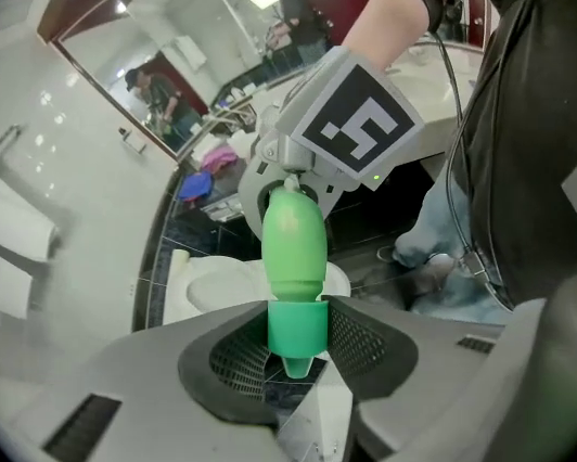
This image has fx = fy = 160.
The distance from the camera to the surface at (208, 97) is 54.8 in.
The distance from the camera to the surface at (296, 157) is 3.9 in.
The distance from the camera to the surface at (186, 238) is 33.9 in.
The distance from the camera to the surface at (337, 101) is 2.6 in.
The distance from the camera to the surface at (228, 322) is 3.0 in.
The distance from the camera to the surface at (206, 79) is 53.2 in.
